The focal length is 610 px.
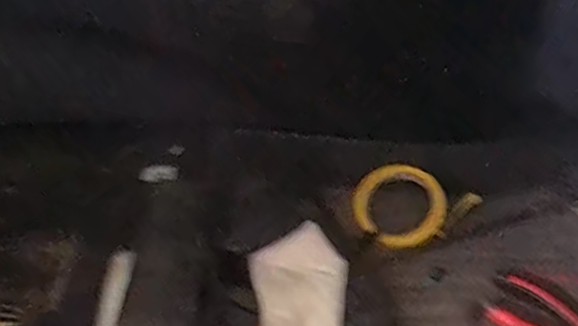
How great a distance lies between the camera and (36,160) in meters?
0.698

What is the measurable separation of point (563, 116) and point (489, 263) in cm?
18.4

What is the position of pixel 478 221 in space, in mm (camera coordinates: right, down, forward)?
(224, 69, 717)

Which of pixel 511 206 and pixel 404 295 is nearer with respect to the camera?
pixel 404 295

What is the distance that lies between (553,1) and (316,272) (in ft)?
1.225

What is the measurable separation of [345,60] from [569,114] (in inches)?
10.08

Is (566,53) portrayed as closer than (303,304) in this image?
No

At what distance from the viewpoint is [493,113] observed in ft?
2.286

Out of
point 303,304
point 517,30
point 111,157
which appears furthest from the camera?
point 111,157

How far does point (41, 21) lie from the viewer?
518 mm

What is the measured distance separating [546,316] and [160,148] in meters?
0.468

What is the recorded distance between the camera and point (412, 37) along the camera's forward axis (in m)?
0.663

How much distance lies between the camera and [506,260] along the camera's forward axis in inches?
27.37

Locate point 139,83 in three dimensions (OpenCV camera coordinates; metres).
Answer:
(-0.170, -0.090, 0.690)

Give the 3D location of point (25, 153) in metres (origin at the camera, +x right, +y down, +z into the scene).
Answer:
(-0.299, -0.011, 0.689)

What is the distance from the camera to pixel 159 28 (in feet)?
2.120

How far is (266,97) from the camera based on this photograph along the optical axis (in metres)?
0.711

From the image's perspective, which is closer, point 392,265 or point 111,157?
point 392,265

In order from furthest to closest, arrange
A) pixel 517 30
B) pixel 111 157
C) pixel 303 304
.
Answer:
pixel 111 157 → pixel 517 30 → pixel 303 304

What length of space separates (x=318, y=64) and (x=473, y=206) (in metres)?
0.239

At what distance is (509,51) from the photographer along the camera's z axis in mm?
663

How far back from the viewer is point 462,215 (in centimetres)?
69.9

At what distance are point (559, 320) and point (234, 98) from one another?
0.420m
